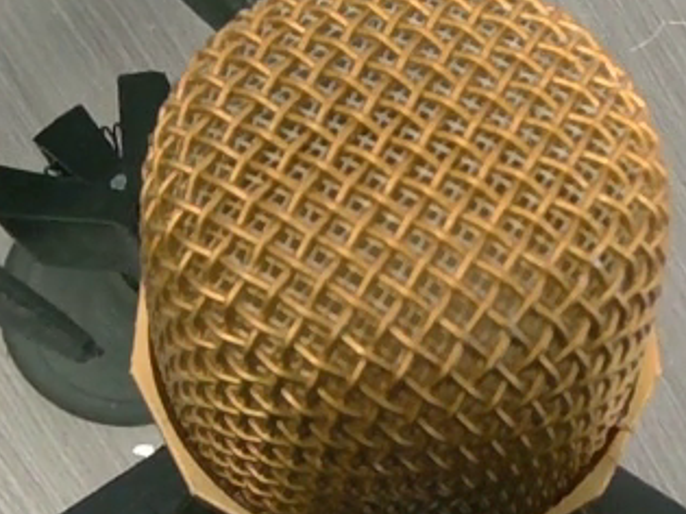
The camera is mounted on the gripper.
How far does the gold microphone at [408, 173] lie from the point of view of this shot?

The camera is 7.7 cm from the gold microphone at [408, 173].

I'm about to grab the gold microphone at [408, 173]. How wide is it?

I'd put it at 5.6 cm.

